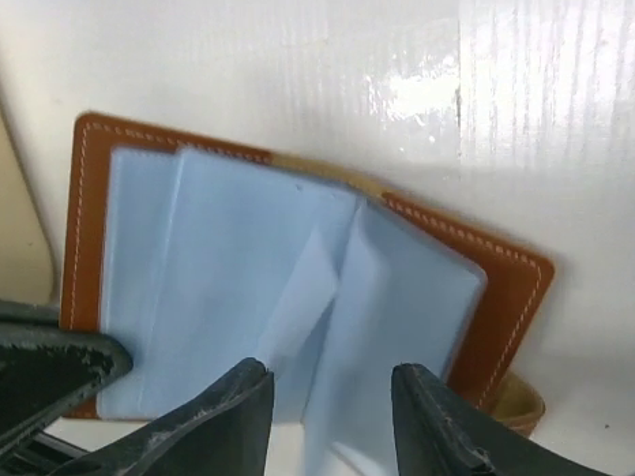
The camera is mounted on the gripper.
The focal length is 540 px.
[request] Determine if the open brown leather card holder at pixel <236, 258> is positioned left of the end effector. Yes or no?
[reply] Yes.
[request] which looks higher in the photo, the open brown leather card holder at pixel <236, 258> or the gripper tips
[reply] The open brown leather card holder at pixel <236, 258> is higher in the photo.
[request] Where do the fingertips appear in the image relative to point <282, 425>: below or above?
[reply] The fingertips appear above point <282, 425> in the image.
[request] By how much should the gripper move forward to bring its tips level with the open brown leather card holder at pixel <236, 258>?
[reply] Along the gripper's pointing direction, the open brown leather card holder at pixel <236, 258> lies ahead of the fingertips by 3.6 centimetres.
